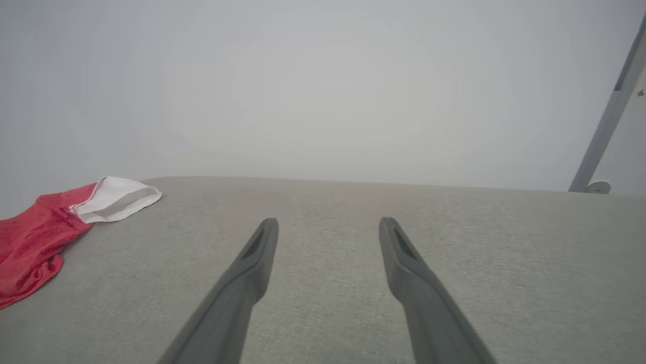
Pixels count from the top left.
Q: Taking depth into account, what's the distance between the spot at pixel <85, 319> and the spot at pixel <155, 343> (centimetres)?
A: 11.5 cm
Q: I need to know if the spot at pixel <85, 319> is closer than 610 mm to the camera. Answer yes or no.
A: yes
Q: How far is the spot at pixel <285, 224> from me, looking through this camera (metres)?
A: 0.342 m
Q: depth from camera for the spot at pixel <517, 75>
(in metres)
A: 0.402 m
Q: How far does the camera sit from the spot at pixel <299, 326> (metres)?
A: 0.224 m
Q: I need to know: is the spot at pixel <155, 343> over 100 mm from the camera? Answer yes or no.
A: yes
